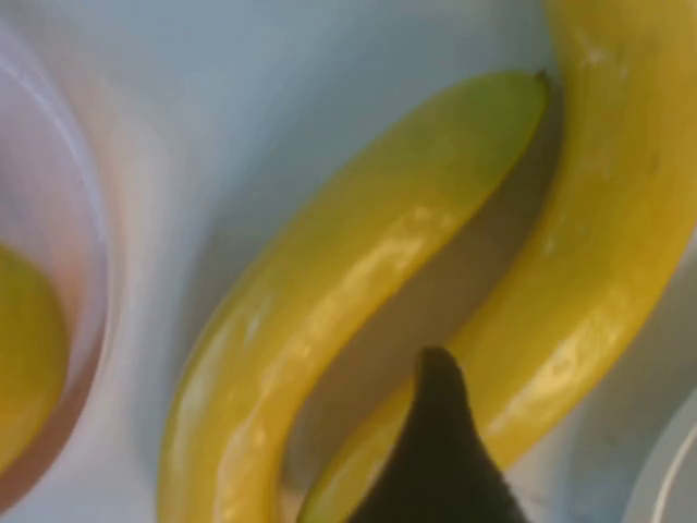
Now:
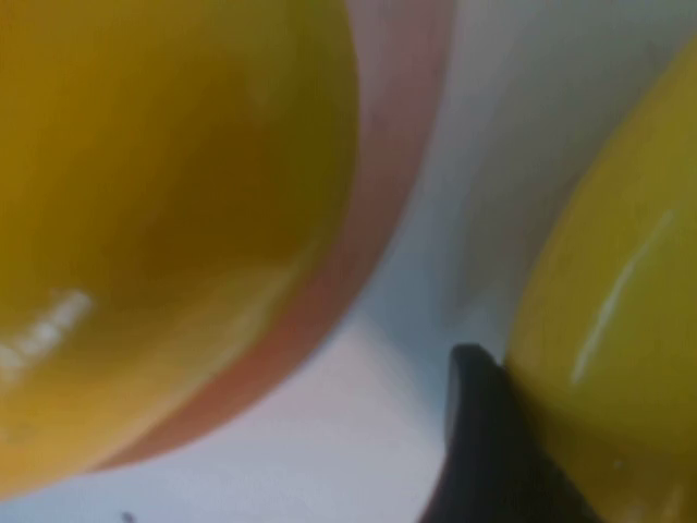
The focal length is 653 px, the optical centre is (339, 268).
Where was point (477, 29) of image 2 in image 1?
[149, 244]
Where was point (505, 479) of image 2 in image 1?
on the gripper
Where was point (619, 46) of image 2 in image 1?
[221, 249]
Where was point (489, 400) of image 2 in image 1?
on the gripper
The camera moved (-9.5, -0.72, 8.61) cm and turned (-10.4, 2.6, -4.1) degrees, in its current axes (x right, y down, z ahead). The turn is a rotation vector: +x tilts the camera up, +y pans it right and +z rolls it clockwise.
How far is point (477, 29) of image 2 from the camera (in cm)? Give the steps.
In image 1: (149, 244)
Lens distortion: small
Corrected for the turn = (149, 244) rotated by (10.4, -2.6, 4.1) degrees = (118, 107)
Shift in x = 118 − 477 = -359 px
Pixels from centre = 118 − 339 = -221 px
Depth = (focal length × move right − pixels from centre × move ahead) ÷ shift = (653 × (-9.5) − (-221) × 8.61) ÷ (-359) = (-6203.5 − (-1902.81)) ÷ (-359) = -4300.69 ÷ (-359) = 12.0 cm
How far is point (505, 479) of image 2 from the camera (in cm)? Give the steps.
In image 1: it moves with the camera, so can't triangulate
Depth ≈ 7.4 cm
